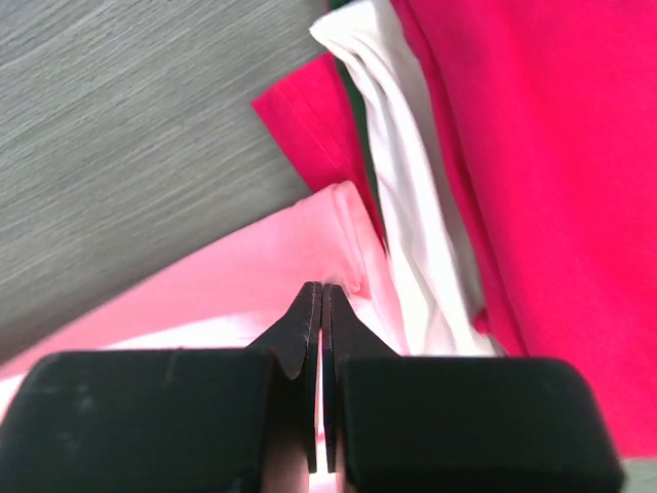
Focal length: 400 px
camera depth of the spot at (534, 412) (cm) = 3.2
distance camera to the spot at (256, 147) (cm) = 21.2
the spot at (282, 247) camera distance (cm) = 20.4
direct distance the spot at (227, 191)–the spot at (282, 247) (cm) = 4.7
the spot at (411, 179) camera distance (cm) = 14.5
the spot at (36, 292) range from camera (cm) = 24.5
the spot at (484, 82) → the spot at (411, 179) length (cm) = 3.9
